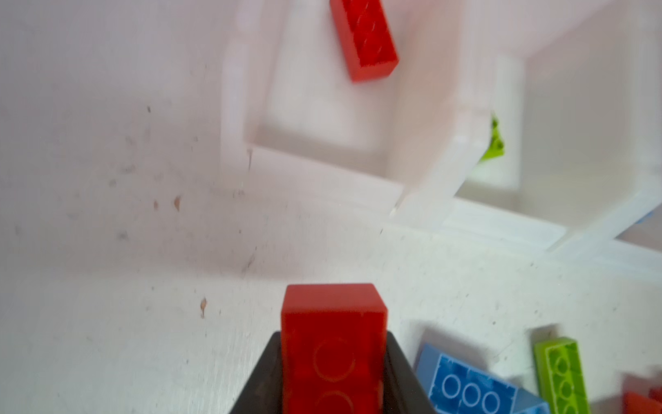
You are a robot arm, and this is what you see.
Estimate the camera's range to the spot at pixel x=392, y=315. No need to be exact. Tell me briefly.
Somewhere near 8 in.
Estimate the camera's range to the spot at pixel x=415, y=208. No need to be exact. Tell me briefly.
Somewhere near 7 in.
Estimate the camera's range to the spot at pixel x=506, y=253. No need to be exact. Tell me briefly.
Somewhere near 9 in.
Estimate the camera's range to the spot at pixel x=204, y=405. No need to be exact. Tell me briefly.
Somewhere near 7 in.
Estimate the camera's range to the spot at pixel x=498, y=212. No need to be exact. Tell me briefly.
Somewhere near 7 in.
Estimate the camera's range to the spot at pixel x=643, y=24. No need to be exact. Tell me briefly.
Somewhere near 7 in.
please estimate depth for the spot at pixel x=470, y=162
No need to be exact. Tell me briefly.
Estimated at 6 in.
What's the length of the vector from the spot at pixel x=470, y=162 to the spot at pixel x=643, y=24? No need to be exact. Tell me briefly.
About 6 in, straight-line.
